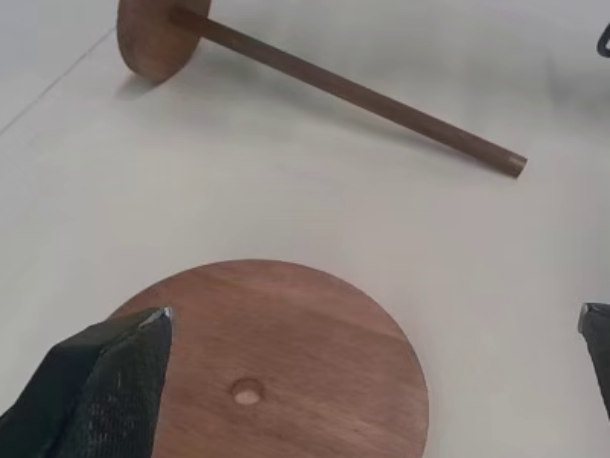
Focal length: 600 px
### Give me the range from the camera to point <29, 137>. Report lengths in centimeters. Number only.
36.9

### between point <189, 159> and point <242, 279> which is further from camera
point <189, 159>

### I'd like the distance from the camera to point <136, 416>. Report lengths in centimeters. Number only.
8.3

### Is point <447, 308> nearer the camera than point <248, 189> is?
Yes

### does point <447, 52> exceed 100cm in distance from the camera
No

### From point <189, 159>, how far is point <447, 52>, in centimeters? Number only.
22.0

